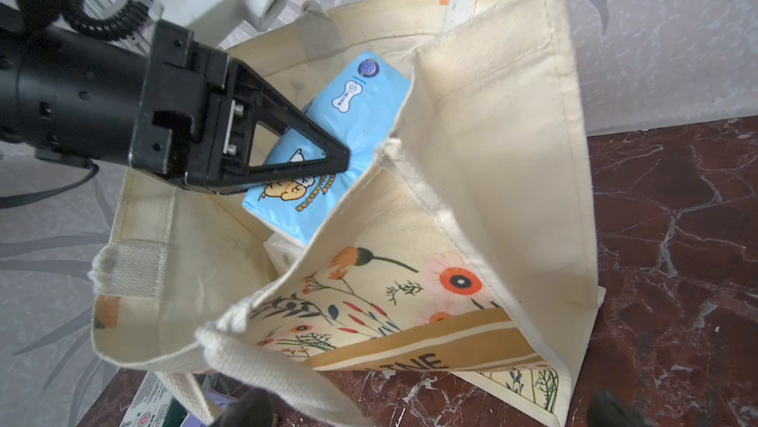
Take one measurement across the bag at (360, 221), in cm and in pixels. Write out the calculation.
True size: about 32.0 cm
Edge pixels: (98, 254), (591, 193)
Apparent size = sqrt((591 - 98)^2 + (254 - 193)^2) = 497 px
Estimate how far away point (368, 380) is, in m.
0.38
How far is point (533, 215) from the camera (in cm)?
22.0
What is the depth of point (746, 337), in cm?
27.6
